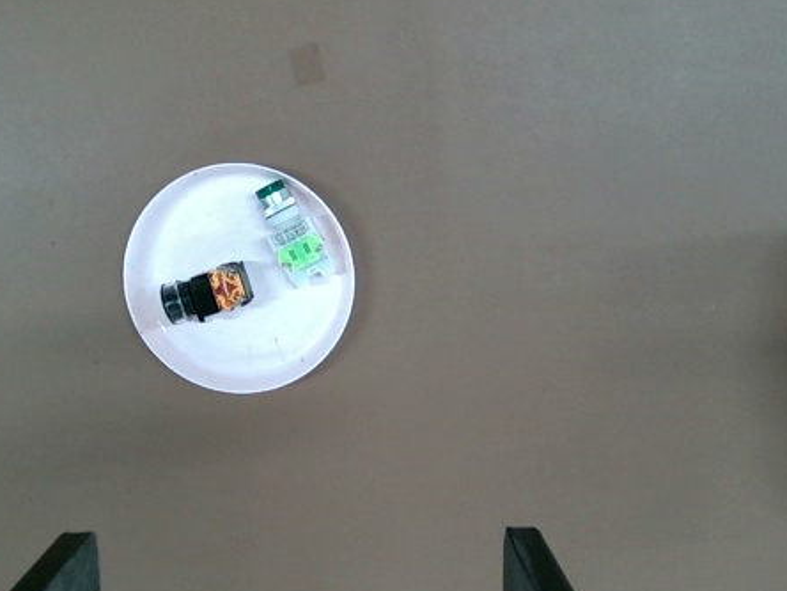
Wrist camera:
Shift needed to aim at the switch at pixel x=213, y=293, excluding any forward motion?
left by 9.6 centimetres and up by 2.2 centimetres
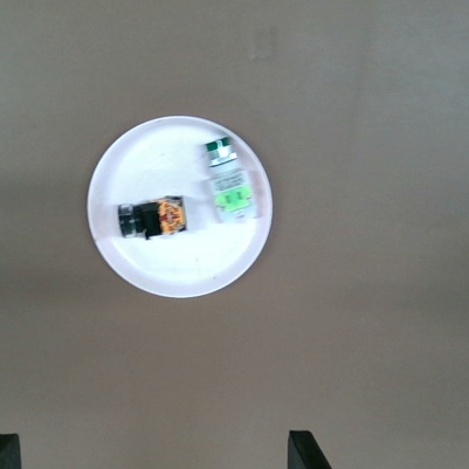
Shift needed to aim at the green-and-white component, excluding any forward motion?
right by 5.3 centimetres and up by 11.9 centimetres
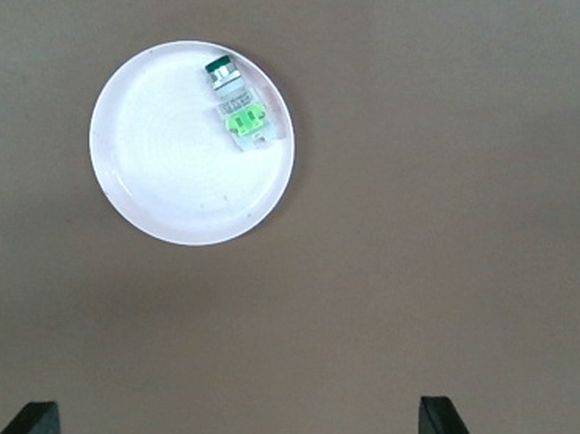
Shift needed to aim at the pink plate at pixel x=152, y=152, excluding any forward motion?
left by 11.0 centimetres and up by 5.4 centimetres
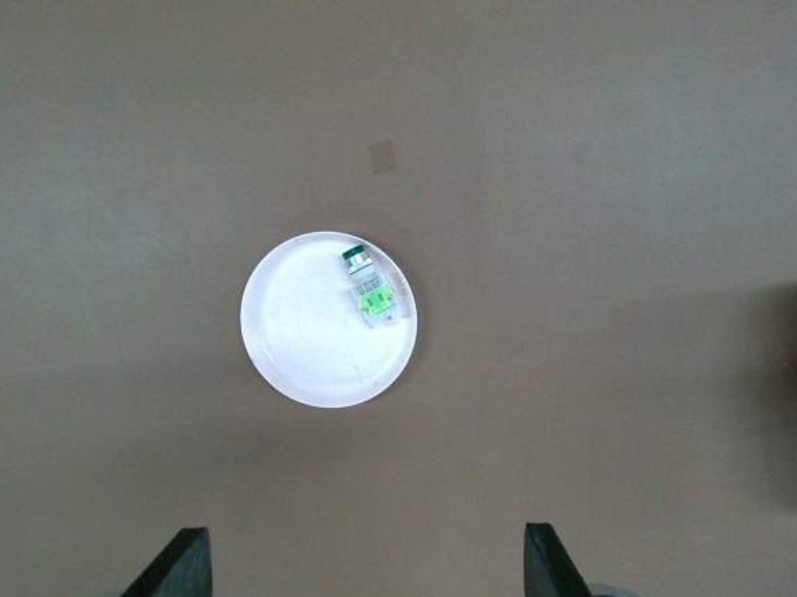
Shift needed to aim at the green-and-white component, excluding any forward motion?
left by 2.5 centimetres and up by 7.3 centimetres
